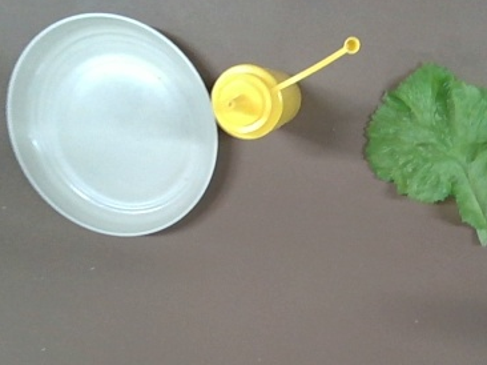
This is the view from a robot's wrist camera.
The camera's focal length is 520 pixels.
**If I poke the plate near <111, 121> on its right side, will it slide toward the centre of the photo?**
no

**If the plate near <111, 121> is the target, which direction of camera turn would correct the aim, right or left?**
left

